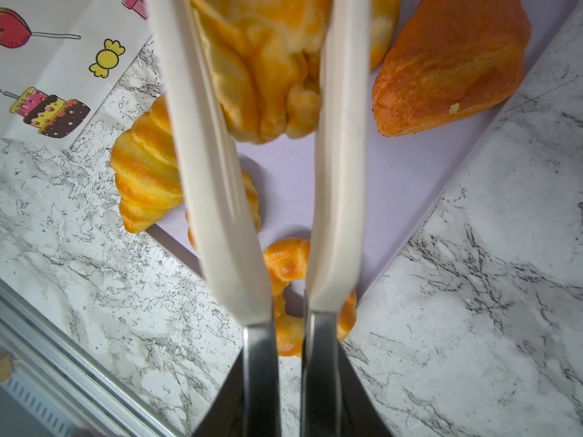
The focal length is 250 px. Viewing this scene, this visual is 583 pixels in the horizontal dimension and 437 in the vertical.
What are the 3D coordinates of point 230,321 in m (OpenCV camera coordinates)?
(-0.067, 0.106, 0.275)

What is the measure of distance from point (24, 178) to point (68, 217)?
0.08 metres

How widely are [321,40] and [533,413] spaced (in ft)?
1.10

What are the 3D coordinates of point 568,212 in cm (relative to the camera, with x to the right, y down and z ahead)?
(22.8, -0.4, 19.8)

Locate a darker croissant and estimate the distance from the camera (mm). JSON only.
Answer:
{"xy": [451, 72], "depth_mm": 172}

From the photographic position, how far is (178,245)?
0.892 ft

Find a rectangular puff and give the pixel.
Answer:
(269, 75)

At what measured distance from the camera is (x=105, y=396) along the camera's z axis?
324 millimetres

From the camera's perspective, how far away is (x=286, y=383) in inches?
10.61

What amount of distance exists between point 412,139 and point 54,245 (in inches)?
16.84

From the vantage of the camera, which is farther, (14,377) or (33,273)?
(14,377)

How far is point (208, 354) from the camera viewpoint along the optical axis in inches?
11.24

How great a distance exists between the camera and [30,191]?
1.018 feet

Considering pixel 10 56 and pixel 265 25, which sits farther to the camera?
pixel 10 56

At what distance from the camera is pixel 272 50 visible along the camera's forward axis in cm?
6.4

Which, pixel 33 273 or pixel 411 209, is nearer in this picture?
pixel 411 209

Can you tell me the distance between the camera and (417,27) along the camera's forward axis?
0.17m

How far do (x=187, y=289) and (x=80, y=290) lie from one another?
150mm

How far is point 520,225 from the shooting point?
0.21m
